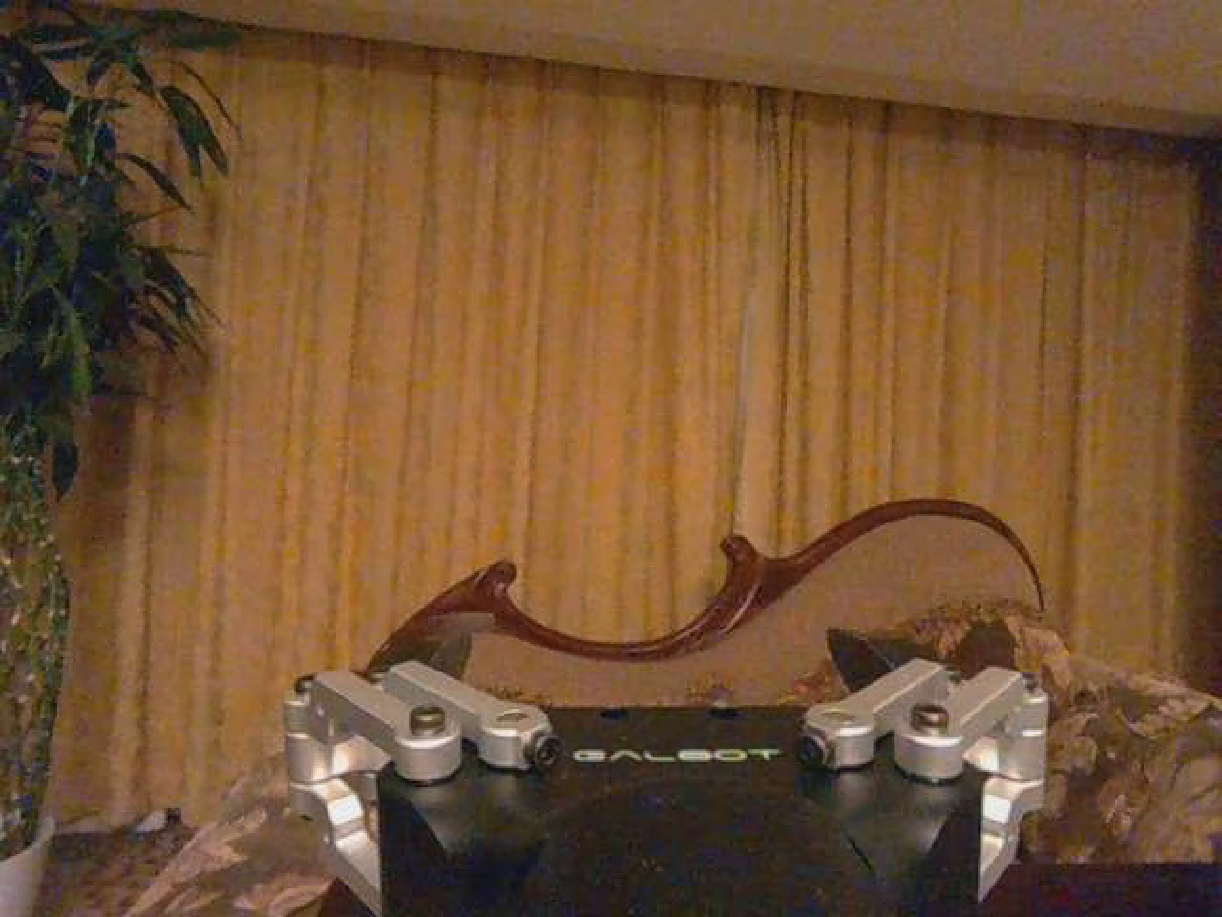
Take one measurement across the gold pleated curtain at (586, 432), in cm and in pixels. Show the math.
Physical size ≈ 333.7 cm
Opposite edges: (126, 422), (1182, 447)
Size in pixels = √((1182 − 126)² + (447 − 422)²) = 1056 px
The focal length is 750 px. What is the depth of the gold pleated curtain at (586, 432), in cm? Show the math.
Depth = focal length × physical size / size in pixels = 750 × 333.7 / 1056 = 237.0 cm
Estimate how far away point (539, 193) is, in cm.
225.5
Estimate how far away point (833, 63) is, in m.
2.16
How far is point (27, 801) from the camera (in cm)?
151.6
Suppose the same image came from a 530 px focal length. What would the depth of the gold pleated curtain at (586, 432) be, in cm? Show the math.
Depth = focal length × physical size / size in pixels = 530 × 333.7 / 1056 = 167.5 cm
